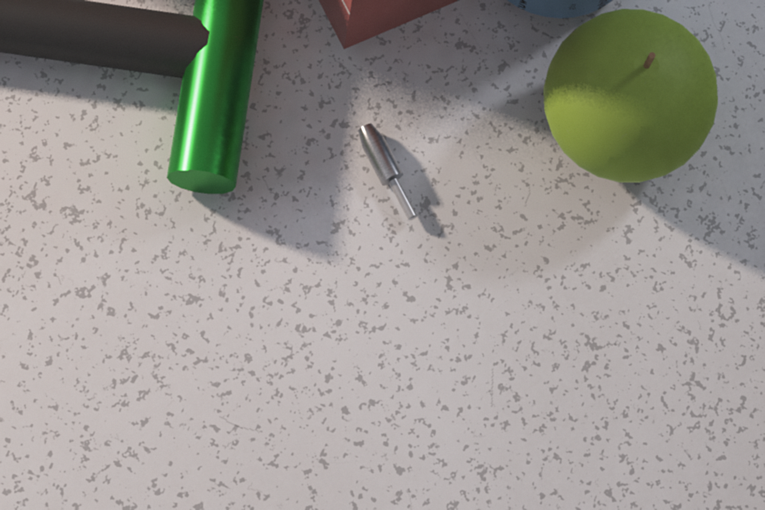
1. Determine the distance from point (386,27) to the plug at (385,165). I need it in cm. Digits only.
6.1
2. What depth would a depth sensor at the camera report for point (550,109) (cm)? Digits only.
79.1
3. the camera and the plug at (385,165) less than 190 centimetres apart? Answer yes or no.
Yes
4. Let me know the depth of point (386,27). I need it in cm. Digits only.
82.8
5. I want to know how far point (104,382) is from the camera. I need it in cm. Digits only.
78.2
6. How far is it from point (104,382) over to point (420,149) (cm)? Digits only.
15.6
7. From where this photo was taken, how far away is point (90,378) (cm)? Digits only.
78.2
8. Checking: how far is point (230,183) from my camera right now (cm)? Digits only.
79.2
